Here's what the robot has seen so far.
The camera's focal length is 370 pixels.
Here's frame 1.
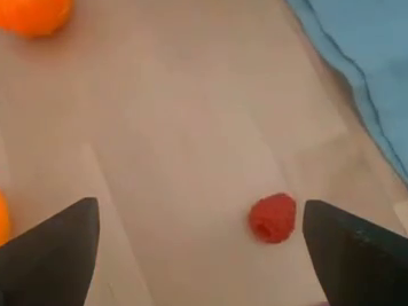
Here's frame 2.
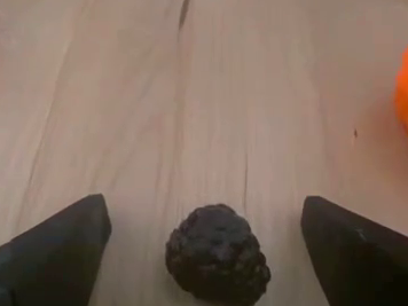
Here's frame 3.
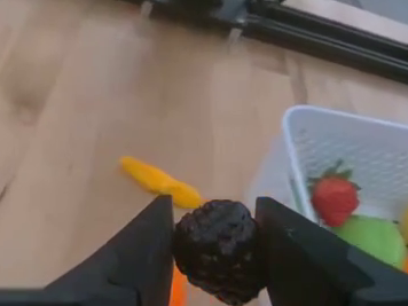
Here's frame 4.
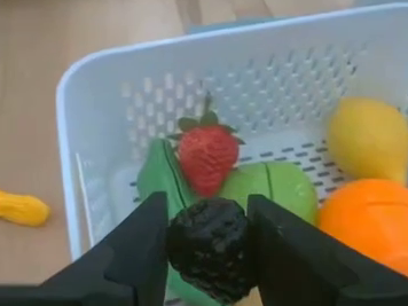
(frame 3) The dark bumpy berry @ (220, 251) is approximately 22 mm in width.
